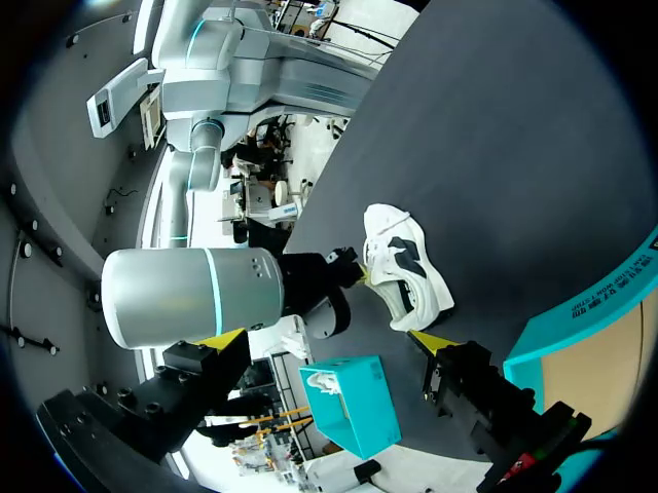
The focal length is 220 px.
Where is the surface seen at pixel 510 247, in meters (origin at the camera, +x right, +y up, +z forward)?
(0.280, 0.007, 0.244)

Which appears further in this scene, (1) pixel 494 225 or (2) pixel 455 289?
(2) pixel 455 289

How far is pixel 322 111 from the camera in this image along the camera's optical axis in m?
0.866

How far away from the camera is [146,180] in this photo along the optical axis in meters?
2.722

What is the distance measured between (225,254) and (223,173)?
15.176ft

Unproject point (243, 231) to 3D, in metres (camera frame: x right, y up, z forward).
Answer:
(-0.859, 0.207, 2.109)

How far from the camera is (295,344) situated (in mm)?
2614

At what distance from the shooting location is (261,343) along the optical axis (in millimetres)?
2972

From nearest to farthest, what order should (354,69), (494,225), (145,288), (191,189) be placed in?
(145,288)
(494,225)
(191,189)
(354,69)

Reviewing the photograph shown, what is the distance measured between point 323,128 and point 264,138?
4.874 feet

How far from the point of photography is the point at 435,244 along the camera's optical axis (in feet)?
1.250

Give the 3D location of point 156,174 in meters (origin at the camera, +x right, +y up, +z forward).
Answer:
(-3.143, 1.438, 2.905)

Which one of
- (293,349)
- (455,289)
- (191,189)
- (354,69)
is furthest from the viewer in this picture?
(293,349)

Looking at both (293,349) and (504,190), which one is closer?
(504,190)

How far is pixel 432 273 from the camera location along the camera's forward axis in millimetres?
371

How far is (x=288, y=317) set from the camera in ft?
10.834

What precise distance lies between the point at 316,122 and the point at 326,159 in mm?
689

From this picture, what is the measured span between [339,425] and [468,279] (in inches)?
30.01

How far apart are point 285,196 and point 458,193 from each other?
2.540 m

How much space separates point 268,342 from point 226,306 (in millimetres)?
3233

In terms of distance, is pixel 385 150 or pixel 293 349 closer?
pixel 385 150

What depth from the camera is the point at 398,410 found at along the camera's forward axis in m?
0.464

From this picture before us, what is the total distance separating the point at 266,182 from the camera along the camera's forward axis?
3619 millimetres
